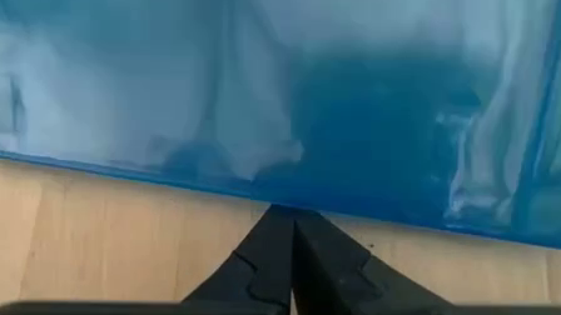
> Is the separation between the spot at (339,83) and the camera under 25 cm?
yep
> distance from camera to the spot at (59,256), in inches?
4.2
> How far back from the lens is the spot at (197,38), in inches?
4.3
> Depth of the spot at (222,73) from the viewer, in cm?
10.9
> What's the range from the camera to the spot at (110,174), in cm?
10.8
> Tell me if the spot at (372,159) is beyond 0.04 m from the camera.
yep
